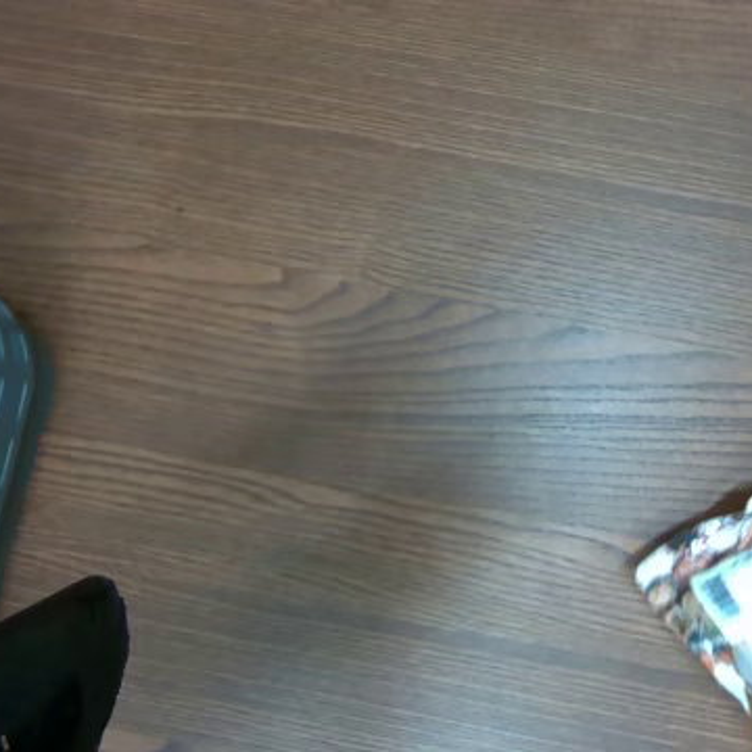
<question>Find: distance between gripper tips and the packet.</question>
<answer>33.0 centimeters</answer>
